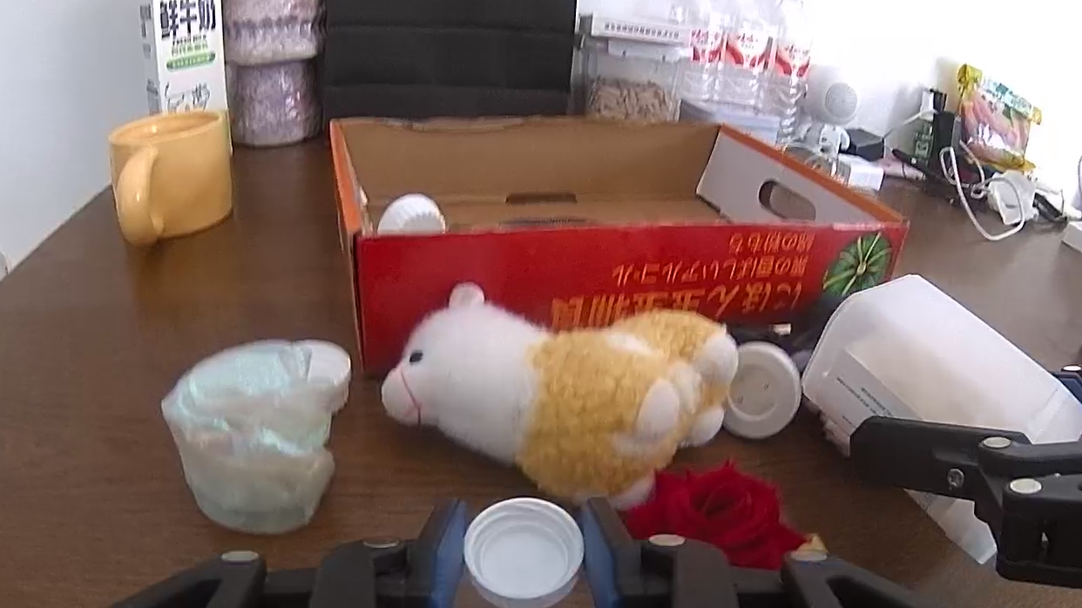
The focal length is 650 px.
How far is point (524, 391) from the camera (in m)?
0.217
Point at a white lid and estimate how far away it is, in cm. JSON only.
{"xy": [413, 213], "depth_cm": 37.5}
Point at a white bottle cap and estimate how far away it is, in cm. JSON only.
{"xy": [524, 553], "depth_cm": 13.4}
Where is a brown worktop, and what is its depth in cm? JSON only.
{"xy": [51, 401], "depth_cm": 25.9}
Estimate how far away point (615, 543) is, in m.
0.115
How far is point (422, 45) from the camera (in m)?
0.598
